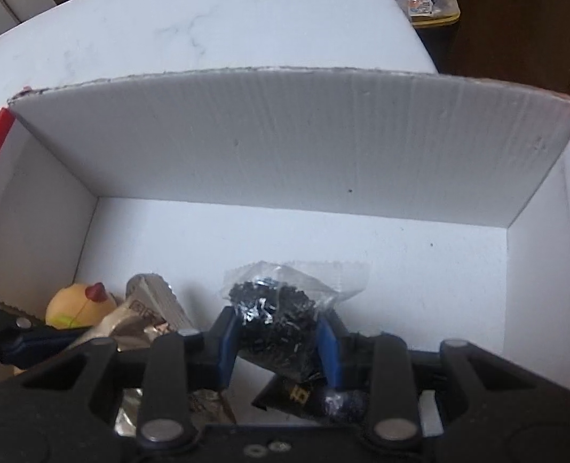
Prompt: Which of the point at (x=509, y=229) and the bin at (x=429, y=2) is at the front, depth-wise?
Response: the point at (x=509, y=229)

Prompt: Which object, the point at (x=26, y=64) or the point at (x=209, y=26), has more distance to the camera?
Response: the point at (x=26, y=64)

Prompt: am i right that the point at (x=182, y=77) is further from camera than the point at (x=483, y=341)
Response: no

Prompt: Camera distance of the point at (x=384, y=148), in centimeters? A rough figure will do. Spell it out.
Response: sixteen centimetres

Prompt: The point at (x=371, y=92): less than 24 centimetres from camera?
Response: yes

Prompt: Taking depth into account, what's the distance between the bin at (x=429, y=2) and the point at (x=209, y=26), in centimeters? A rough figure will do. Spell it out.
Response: ninety-one centimetres

